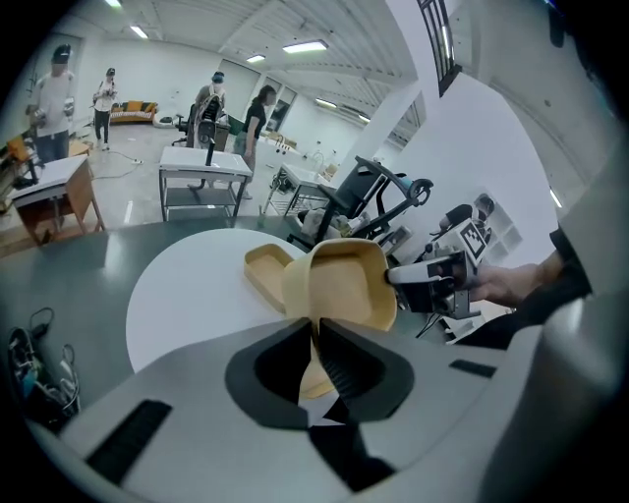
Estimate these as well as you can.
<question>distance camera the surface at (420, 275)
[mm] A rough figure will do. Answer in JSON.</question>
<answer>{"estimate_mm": 185}</answer>
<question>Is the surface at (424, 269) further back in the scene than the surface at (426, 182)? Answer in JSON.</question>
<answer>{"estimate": false}</answer>
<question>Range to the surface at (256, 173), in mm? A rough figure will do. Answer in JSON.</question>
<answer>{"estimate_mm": 2898}</answer>
